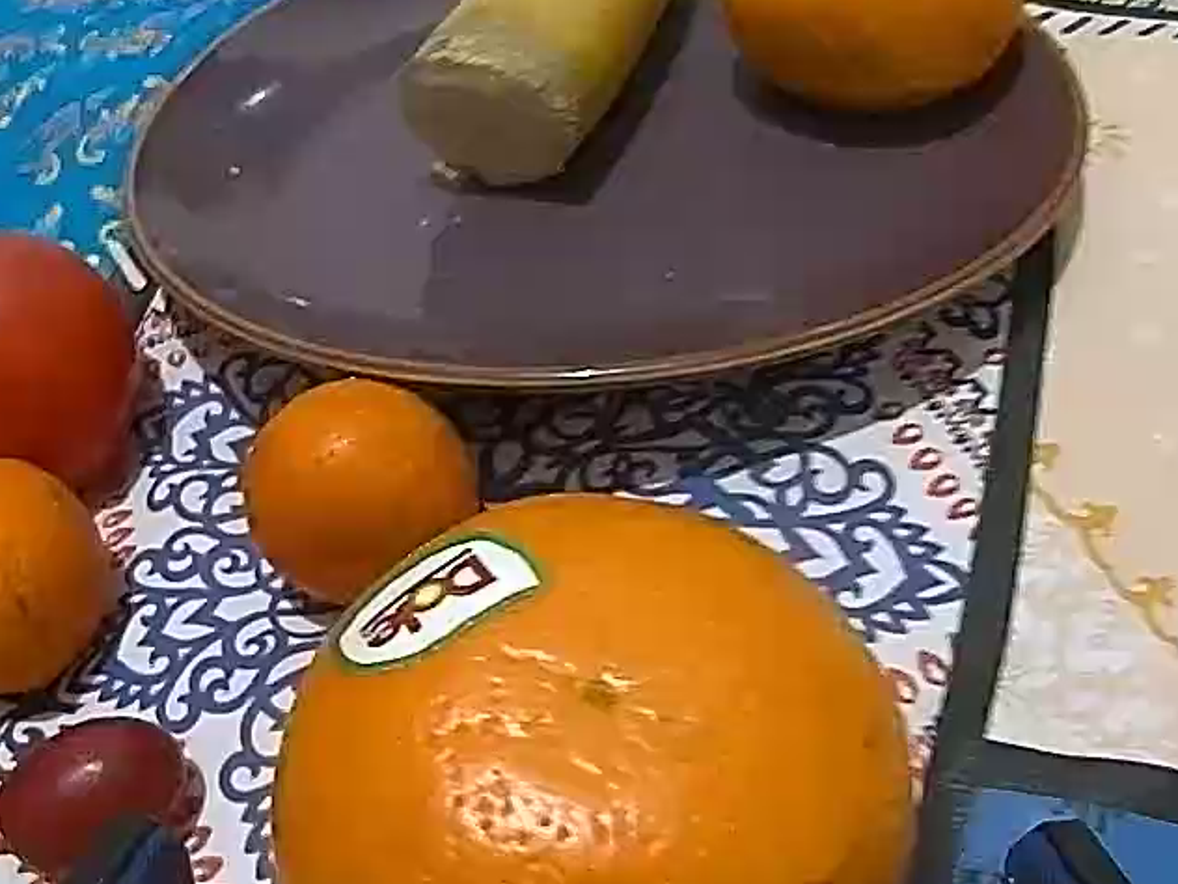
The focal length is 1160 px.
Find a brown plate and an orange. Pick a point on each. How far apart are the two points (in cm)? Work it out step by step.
Brown plate: at (722, 226), depth ~ 20.6 cm
Orange: at (599, 773), depth ~ 9.7 cm
Gap across the image ~ 8.1 cm
Depth gap = 20.6 - 9.7 = 10.9 cm
Total distance = sqrt(gap across the image**2 + depth gap**2) = sqrt(8.1**2 + 10.9**2) = 13.6 cm
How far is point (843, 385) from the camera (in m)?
0.182
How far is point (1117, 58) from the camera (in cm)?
24.2
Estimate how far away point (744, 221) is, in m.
0.207
